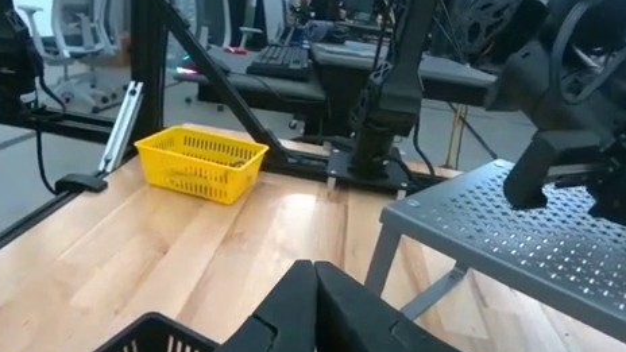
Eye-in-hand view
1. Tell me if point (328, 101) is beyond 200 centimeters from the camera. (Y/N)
N
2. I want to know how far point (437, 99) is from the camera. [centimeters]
106.9 centimeters from the camera.
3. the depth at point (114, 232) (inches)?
It's about 18.1 inches away.
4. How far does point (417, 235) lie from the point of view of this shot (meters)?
About 0.282 meters.
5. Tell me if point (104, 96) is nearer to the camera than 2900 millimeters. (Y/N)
N
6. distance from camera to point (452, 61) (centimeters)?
Estimated at 111.3 centimeters.
